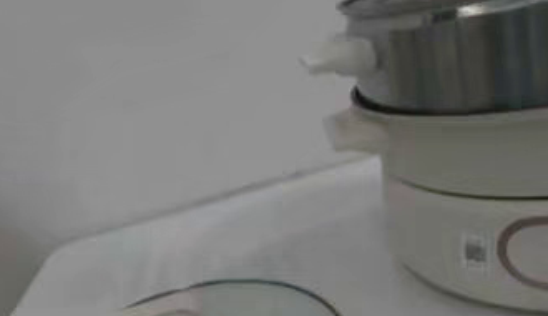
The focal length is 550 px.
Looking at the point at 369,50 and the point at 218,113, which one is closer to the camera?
the point at 369,50

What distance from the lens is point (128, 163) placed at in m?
0.73

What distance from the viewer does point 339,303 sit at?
44.0cm

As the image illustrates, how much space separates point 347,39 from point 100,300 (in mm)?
363

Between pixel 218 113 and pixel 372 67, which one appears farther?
pixel 218 113

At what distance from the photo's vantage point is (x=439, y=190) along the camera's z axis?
38.0 cm

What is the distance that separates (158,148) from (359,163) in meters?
0.27

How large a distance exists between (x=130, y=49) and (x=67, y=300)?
1.045 ft

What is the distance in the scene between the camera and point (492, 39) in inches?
12.39

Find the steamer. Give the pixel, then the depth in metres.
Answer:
(545,34), 0.301 metres

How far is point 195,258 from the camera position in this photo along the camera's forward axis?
59.0 cm

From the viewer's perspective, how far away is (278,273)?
0.52 metres

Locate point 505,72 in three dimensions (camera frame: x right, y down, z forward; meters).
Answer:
(0.127, -0.046, 0.317)

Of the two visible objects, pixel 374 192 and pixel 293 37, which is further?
pixel 293 37

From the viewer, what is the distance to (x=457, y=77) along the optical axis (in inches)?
13.21

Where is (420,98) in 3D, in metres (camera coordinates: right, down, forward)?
(0.093, -0.037, 0.363)

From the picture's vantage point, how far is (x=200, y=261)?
0.58 metres

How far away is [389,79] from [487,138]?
0.08 m
